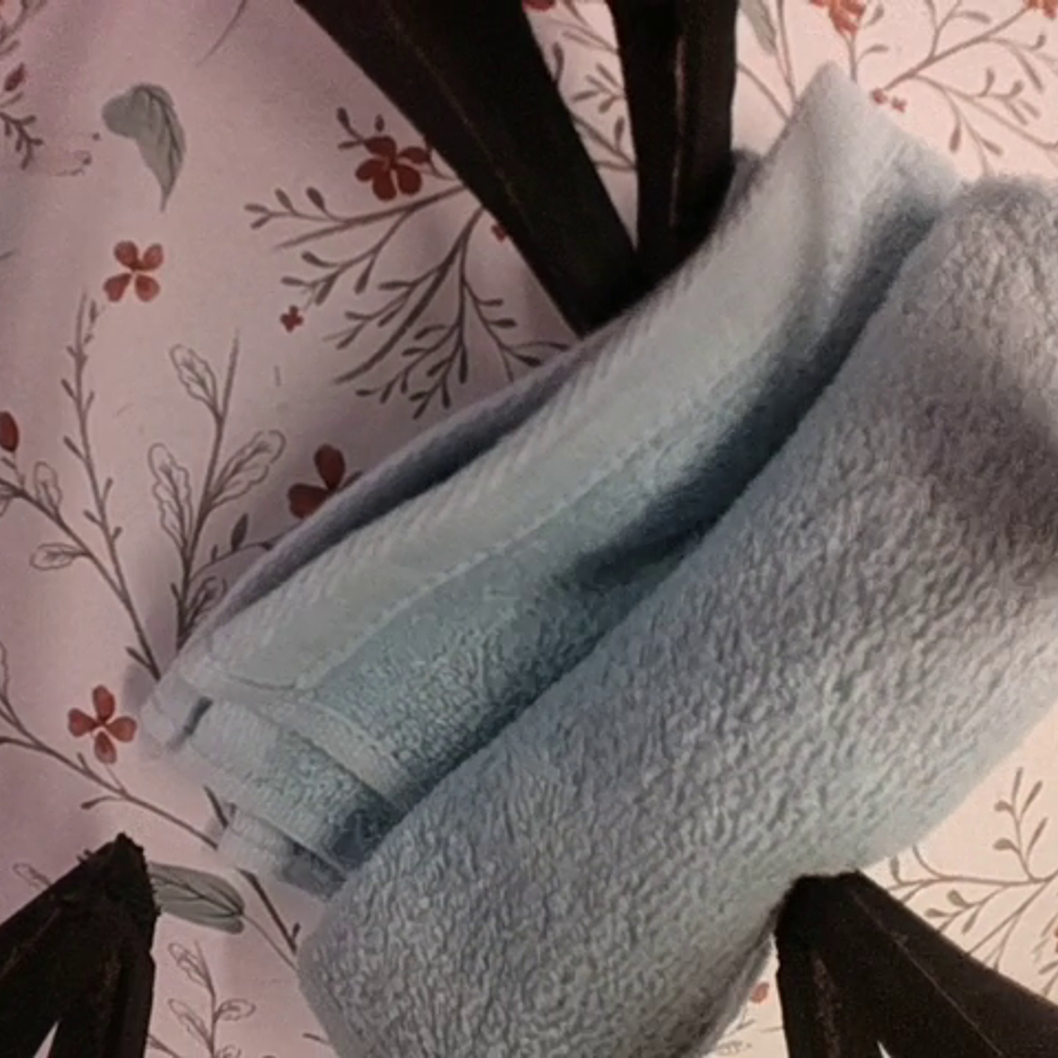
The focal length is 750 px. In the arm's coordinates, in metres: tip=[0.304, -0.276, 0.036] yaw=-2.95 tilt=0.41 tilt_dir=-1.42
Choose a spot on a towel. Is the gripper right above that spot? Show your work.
Towel: at (882, 616)
Going straight down, the gripper lands at: (465, 898)
Gap right in the picture ~ 0.043 m
Gap up in the picture ~ 0.042 m
Picture right, in the arm's axes = (cos(yaw), sin(yaw)) = (cos(-2.95), sin(-2.95)) = (-0.982, -0.190)
Picture up, in the arm's axes = (-sin(yaw), cos(yaw)) = (0.190, -0.982)
Move = gap right * picture right + gap up * picture up = 0.043 * (-0.982, -0.190) + 0.042 * (0.190, -0.982) = (-0.034, -0.049) m
Target = tip + move = (0.304, -0.276) + (-0.034, -0.049) = (0.270, -0.325) m
Distance to move = sqrt((-0.034)**2 + (-0.049)**2) = 0.060 m
Lined up (within 0.02 m)? 0.060 >= 0.02, so no
